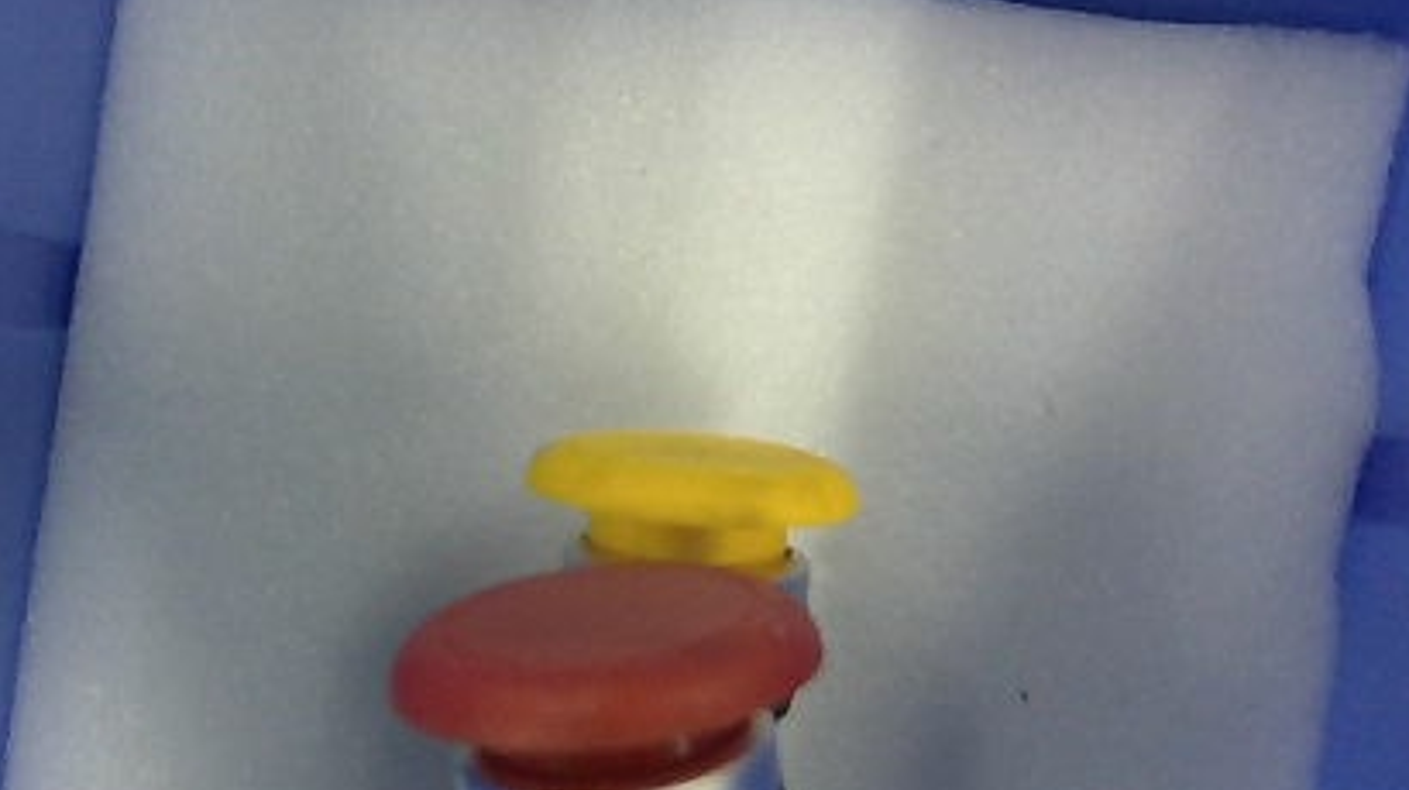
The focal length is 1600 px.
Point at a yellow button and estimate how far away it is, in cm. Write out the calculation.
Position in the image: (695, 482)
Endpoints: (526, 479), (842, 522)
Size in the image = √((842 - 526)² + (522 - 479)²) = 319 px
Actual size ≈ 3.6 cm
Distance = focal length · actual size / size in the image = 1600 · 3.6 / 319 = 18.1 cm
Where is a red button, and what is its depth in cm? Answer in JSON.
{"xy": [606, 654], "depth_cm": 14.6}
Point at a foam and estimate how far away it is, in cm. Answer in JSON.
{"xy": [984, 310], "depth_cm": 21.2}
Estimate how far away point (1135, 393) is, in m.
0.212
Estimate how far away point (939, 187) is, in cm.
21.2
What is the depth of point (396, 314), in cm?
21.2
